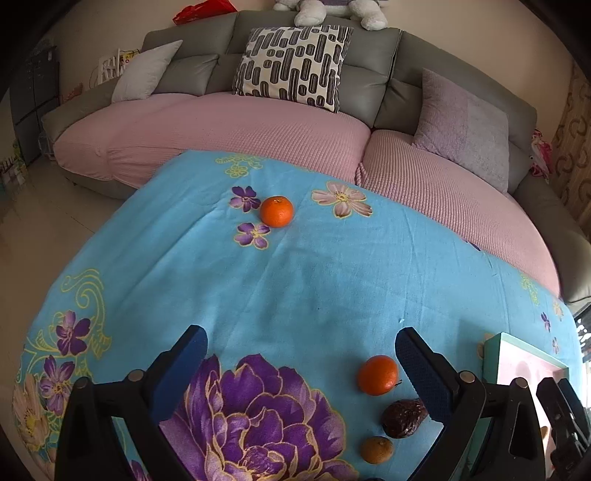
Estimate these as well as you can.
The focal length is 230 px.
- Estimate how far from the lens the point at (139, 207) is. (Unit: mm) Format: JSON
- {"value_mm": 244}
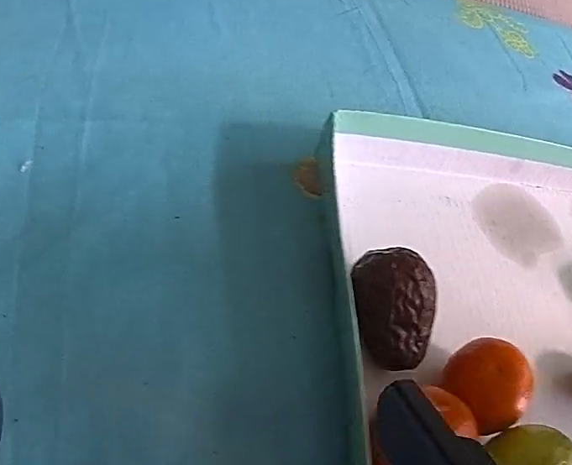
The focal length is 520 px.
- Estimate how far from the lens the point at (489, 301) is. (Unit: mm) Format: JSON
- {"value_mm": 225}
